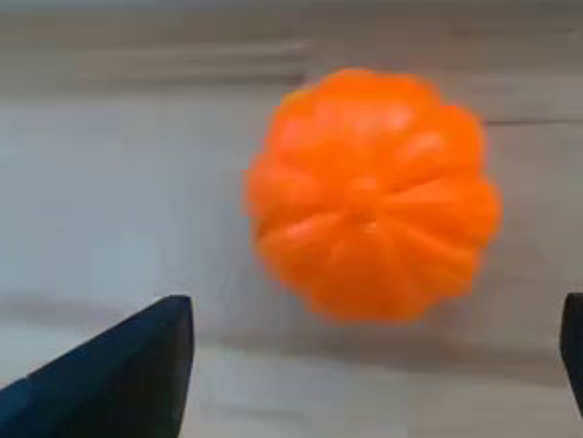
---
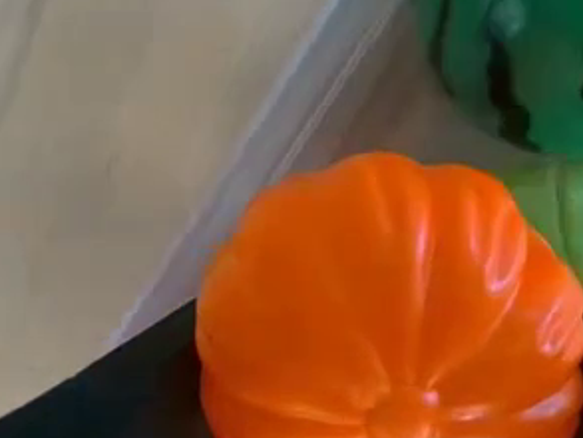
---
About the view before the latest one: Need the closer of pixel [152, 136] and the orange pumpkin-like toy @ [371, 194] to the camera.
orange pumpkin-like toy @ [371, 194]
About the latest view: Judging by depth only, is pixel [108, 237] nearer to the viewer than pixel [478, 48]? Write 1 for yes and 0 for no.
0
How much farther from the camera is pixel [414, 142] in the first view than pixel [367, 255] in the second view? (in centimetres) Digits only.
4.4
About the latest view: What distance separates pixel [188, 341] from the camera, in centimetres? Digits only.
8.7
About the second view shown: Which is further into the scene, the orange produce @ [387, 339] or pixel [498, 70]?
pixel [498, 70]
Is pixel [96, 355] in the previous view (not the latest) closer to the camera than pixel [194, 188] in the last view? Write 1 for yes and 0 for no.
1
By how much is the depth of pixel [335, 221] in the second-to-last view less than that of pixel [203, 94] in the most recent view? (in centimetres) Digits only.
3.2
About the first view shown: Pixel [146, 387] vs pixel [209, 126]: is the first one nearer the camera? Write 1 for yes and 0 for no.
1
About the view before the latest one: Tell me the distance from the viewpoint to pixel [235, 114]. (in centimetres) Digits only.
16.4
